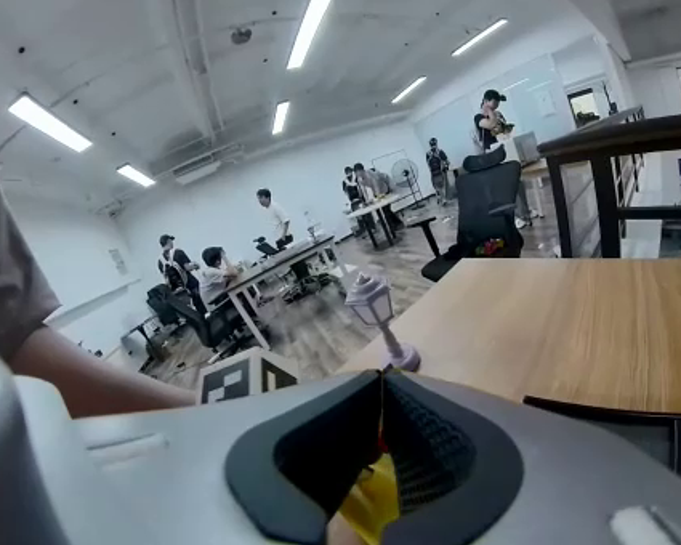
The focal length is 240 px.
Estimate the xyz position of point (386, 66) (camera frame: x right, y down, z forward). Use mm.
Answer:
(893, -4843, 4526)

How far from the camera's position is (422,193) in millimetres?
5795

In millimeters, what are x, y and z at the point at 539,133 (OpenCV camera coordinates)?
(3941, -2855, 3434)

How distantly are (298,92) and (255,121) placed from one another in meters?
1.152

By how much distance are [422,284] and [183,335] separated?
478.9 centimetres

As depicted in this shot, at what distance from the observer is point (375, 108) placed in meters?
5.952

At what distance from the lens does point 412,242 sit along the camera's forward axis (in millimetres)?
3708

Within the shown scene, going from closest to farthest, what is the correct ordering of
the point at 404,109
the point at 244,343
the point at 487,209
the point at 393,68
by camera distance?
the point at 487,209 < the point at 244,343 < the point at 393,68 < the point at 404,109

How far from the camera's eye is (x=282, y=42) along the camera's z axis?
2857 mm

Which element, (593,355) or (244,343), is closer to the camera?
(593,355)

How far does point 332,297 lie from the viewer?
3159 mm

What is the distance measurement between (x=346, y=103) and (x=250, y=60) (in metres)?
3.059

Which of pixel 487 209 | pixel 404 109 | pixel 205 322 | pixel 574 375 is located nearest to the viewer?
pixel 574 375

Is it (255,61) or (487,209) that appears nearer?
(487,209)

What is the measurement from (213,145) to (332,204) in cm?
301.5

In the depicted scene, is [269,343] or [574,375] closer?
[574,375]

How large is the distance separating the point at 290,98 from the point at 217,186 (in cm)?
257.2

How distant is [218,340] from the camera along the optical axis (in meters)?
2.546

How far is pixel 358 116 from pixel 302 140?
1.569 m

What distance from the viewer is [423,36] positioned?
11.652 feet

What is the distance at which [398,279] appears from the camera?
2.721 m

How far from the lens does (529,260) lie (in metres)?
0.504

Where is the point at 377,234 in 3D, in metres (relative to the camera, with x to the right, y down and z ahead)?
(0.776, -0.808, 5.088)
